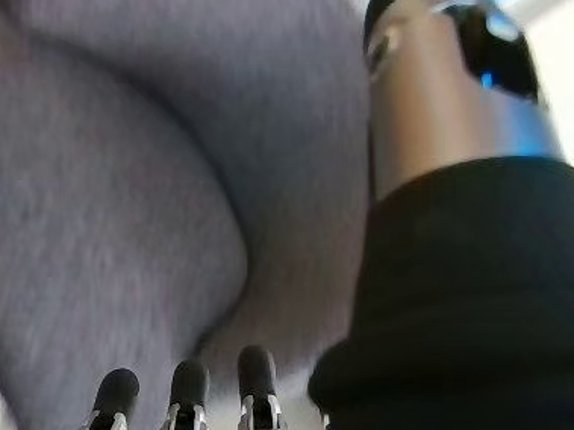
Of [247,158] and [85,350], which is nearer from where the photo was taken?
[85,350]

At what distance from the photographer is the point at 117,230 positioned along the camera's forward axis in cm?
53.3

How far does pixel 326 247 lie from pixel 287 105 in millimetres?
294

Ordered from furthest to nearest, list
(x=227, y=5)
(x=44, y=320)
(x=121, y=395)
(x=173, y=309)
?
1. (x=227, y=5)
2. (x=173, y=309)
3. (x=44, y=320)
4. (x=121, y=395)

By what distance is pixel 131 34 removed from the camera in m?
0.721

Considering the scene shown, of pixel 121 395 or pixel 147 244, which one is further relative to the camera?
pixel 147 244

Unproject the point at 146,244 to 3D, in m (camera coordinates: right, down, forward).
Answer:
(-0.180, 0.038, 0.569)

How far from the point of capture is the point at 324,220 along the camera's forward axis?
0.816 m

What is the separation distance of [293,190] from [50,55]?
454 millimetres

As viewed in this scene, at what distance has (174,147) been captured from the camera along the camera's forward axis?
0.798m

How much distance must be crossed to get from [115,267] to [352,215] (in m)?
0.429

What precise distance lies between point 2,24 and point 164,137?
0.287 meters

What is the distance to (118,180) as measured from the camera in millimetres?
589

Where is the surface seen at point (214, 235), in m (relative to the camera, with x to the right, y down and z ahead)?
(-0.122, 0.035, 0.763)

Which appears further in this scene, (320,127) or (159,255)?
(320,127)

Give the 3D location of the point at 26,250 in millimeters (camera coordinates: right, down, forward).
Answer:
(-252, 34, 416)

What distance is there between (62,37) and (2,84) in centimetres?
18.6

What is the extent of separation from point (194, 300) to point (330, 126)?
437 mm

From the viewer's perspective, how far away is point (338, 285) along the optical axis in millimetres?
650

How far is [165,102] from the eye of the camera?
85.8cm

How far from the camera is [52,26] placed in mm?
624

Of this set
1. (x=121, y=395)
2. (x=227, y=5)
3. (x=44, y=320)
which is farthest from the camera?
(x=227, y=5)

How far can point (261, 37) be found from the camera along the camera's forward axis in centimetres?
83.9
